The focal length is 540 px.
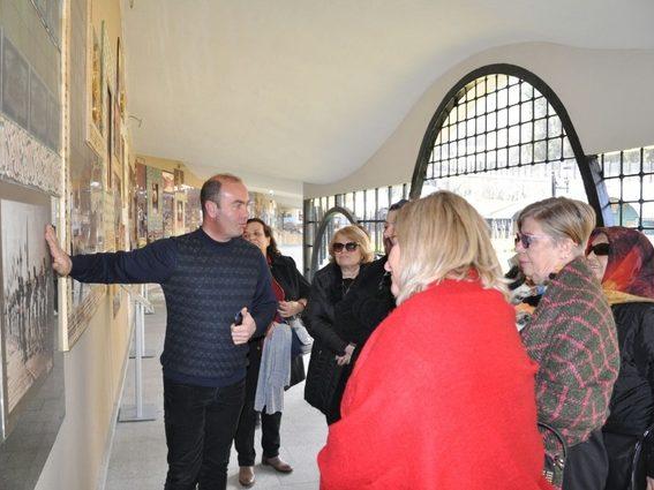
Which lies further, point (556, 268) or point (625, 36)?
point (625, 36)

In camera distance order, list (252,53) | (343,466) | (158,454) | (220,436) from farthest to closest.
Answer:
(252,53), (158,454), (220,436), (343,466)

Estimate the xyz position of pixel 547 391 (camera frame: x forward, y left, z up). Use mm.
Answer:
(1539, -624, -415)

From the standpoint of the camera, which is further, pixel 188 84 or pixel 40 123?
pixel 188 84

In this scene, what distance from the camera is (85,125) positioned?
82.0 inches

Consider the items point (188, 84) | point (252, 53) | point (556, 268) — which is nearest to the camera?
point (556, 268)

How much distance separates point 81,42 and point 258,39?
17.9 ft

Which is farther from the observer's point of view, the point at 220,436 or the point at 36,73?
the point at 220,436

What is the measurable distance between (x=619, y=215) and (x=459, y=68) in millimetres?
3135

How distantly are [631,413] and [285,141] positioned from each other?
9558mm

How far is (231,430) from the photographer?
245cm

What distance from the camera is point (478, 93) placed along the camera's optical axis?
24.3ft

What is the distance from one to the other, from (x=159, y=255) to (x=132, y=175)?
25.9 feet

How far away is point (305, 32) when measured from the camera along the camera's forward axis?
671 centimetres

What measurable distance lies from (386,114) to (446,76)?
1.50 m

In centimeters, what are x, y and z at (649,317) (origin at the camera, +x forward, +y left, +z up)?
(181, -107, -24)

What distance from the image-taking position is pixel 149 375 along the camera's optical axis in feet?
20.3

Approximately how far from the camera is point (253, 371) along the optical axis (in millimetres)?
3247

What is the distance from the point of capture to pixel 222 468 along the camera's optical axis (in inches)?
96.8

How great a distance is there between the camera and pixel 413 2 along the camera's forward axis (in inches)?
216

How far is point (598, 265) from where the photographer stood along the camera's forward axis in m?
2.22

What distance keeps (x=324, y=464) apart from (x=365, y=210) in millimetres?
10323

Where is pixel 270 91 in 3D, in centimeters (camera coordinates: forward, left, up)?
(865, 92, 248)
